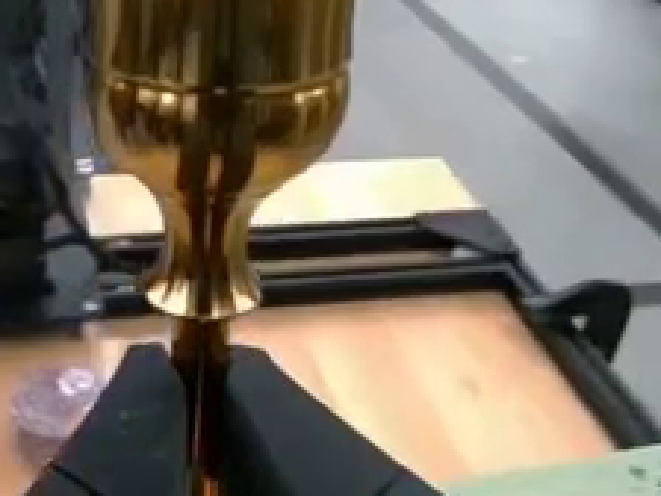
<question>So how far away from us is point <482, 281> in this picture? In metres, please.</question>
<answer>Looks like 0.749 metres.</answer>
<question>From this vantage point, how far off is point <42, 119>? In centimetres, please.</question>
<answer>The camera is 55.1 centimetres from point <42, 119>.</answer>
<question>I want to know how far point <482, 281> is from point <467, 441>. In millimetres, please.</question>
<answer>Somewhere around 160 millimetres.</answer>
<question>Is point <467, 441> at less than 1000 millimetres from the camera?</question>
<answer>yep</answer>
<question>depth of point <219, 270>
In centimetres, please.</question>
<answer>Estimated at 9.8 centimetres.</answer>
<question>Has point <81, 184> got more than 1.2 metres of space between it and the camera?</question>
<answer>nope</answer>
